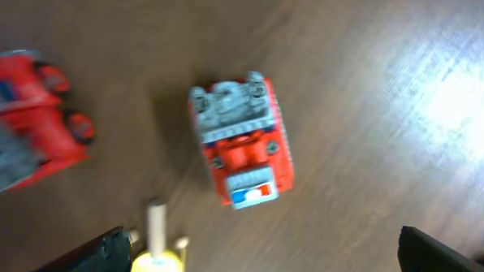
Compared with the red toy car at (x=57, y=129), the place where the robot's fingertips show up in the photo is lower.
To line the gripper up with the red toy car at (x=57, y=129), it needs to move 15.4 centimeters left.
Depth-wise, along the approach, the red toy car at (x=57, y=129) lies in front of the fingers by 11.3 centimeters.
